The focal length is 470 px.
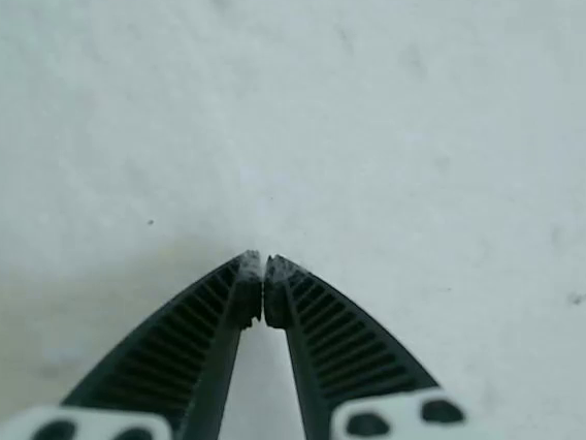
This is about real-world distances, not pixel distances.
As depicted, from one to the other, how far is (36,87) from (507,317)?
0.598 feet

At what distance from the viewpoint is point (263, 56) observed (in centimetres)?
16.4

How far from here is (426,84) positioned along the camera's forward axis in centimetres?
17.3

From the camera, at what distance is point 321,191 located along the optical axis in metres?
0.165

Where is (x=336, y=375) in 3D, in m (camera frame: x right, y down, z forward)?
(0.008, 0.030, 0.092)

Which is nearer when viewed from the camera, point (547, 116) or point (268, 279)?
point (268, 279)

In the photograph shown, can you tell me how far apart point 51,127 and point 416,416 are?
139mm

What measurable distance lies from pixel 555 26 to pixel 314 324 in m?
0.157

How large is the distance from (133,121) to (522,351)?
161 millimetres

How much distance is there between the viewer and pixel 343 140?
16.7 centimetres

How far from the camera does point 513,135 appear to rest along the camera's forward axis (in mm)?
177

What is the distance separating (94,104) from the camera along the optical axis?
6.10 inches

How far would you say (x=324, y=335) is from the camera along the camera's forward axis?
0.103 metres

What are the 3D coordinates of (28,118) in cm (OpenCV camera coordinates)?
(-8.7, -3.3, 15.2)

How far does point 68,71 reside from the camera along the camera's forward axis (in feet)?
0.505

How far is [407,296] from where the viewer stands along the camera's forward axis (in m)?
0.169

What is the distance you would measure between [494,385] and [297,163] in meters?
0.107

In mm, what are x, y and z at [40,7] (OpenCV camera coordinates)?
(-84, -70, 153)

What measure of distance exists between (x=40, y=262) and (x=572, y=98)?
0.200m
